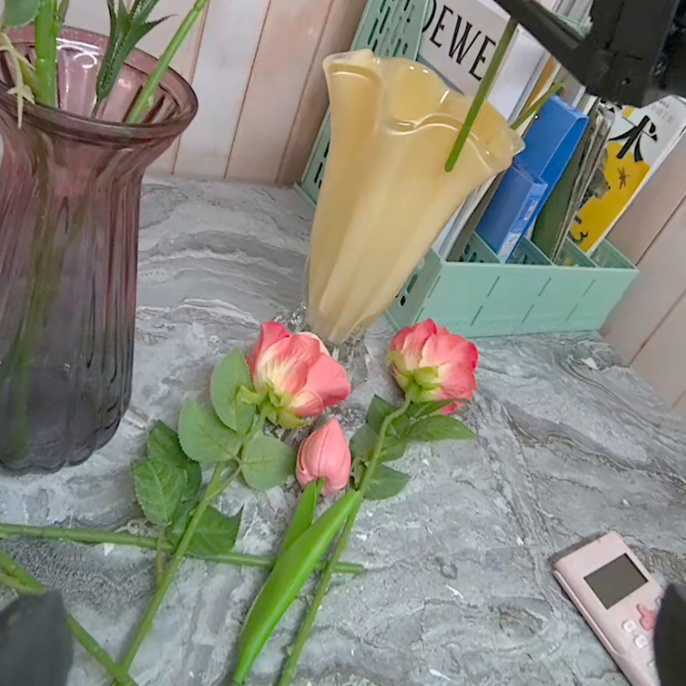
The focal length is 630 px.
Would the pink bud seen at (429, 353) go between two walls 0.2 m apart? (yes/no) yes
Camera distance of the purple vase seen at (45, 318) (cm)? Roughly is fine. 31 cm
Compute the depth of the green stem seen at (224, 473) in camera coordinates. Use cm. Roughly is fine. 40 cm
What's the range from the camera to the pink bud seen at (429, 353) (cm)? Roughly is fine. 51 cm
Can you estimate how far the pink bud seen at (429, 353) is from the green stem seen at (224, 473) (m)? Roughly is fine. 0.19 m
